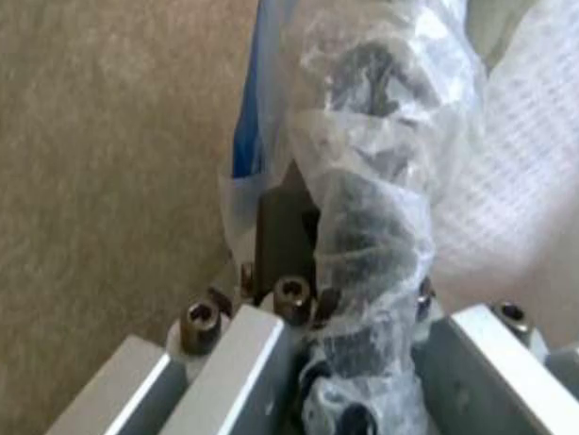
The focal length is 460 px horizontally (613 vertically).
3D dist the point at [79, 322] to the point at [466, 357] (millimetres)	320
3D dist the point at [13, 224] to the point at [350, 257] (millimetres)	325
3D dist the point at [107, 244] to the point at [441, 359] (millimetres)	314
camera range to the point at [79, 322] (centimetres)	34
